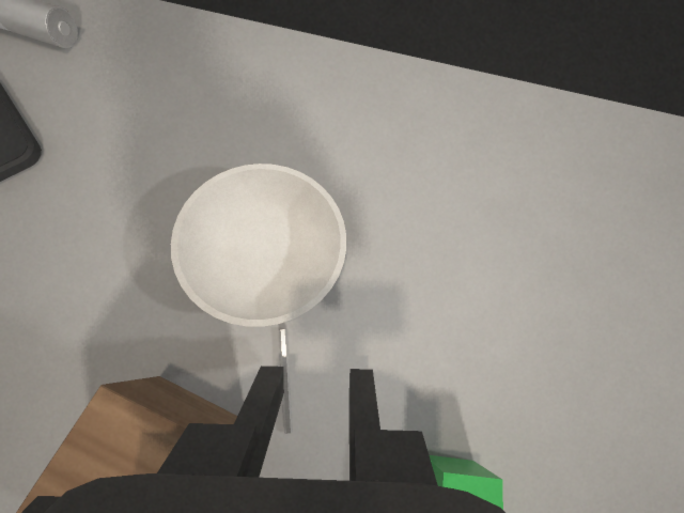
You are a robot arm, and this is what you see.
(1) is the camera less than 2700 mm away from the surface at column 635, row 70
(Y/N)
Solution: Y
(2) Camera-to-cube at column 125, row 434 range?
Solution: 106 mm
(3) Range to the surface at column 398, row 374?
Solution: 164 mm
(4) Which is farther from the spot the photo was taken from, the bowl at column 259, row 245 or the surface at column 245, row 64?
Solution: The surface at column 245, row 64
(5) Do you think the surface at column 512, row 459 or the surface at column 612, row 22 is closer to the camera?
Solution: The surface at column 512, row 459
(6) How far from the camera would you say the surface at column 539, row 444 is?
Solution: 161 mm
